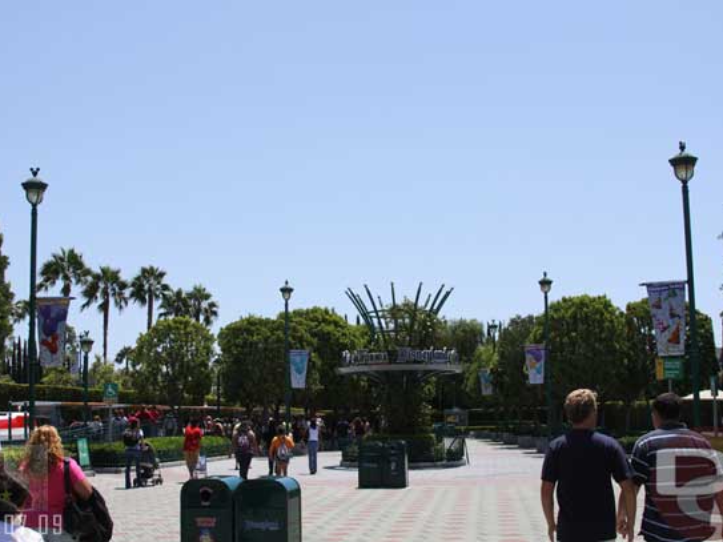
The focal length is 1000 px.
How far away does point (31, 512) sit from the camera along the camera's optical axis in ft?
24.2

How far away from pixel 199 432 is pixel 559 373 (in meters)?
29.1

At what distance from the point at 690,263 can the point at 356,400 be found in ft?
161

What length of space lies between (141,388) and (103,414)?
3146mm

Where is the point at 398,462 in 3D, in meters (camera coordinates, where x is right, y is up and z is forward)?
(0.90, -4.64, 24.13)

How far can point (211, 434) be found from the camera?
4279 centimetres

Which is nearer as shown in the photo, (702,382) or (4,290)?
(4,290)

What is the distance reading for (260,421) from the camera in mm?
56216

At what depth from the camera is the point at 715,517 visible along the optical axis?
7.61 metres

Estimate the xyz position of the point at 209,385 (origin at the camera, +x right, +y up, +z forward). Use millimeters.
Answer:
(-10275, -7754, 67669)

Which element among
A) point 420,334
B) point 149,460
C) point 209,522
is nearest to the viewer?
point 209,522

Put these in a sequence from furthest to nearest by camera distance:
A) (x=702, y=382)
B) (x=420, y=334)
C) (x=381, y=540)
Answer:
(x=702, y=382) → (x=420, y=334) → (x=381, y=540)

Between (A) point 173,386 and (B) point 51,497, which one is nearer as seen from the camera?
(B) point 51,497

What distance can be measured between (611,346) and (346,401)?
1996 centimetres

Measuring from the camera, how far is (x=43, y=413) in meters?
48.2

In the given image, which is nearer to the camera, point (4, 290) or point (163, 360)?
point (4, 290)

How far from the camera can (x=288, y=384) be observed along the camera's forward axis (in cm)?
3706

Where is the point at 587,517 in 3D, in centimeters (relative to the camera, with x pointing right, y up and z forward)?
(154, -168, 679)

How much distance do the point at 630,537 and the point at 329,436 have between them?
166 ft

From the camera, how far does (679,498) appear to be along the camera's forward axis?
7068mm

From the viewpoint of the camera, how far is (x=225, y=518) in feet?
31.0

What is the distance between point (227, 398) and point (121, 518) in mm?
48329

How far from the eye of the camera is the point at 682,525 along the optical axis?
7.02 meters
